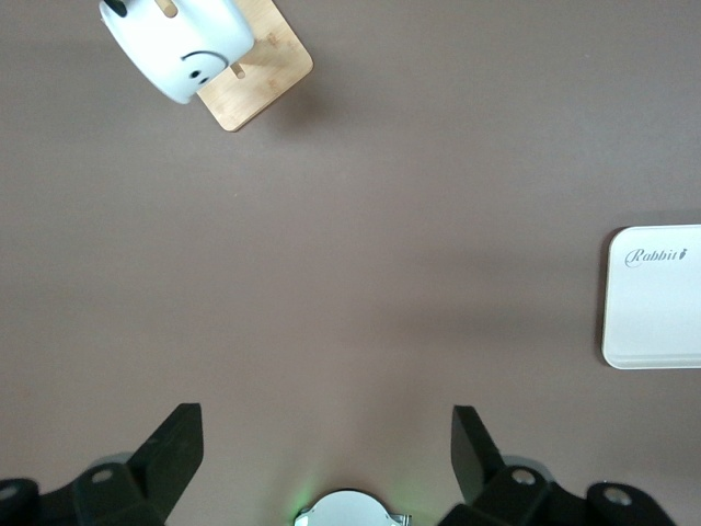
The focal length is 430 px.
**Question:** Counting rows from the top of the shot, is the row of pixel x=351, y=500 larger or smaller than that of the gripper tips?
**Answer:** Larger

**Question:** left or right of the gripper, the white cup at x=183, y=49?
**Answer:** Left

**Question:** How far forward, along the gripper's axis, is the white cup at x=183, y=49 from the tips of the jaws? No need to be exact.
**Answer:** 20 cm

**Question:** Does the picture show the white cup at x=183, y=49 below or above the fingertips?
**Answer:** Above

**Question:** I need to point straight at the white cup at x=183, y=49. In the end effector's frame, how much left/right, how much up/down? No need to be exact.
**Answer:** 13 cm to the left; 22 cm up

